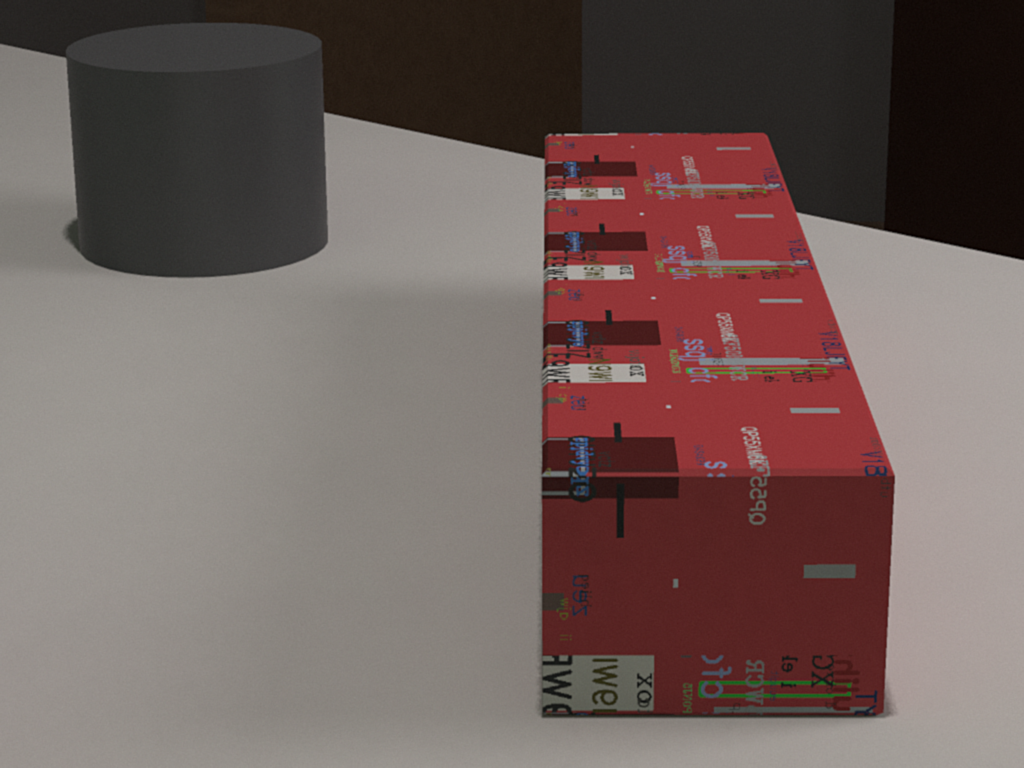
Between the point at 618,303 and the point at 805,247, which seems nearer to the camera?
the point at 618,303

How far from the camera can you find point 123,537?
38.5 cm

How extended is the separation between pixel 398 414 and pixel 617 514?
0.430ft

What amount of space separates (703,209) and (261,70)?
0.124 m

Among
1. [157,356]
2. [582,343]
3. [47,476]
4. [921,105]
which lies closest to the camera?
[582,343]

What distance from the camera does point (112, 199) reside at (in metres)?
0.524

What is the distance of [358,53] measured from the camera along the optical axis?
2564 millimetres

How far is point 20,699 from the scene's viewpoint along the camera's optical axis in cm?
33.1

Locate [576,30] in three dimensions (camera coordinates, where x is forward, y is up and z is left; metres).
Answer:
(2.818, 0.420, -0.077)

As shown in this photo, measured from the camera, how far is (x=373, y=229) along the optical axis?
56.1 centimetres

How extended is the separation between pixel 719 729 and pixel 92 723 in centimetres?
8.5

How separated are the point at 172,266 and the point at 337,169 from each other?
10.2cm

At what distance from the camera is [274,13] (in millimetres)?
2463

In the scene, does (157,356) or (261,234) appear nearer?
(157,356)

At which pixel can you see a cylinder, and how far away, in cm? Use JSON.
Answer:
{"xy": [198, 148], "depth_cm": 51.5}

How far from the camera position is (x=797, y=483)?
31.2 cm

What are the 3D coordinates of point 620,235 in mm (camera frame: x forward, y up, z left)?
(420, 26, -19)

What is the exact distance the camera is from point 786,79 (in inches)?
129.59
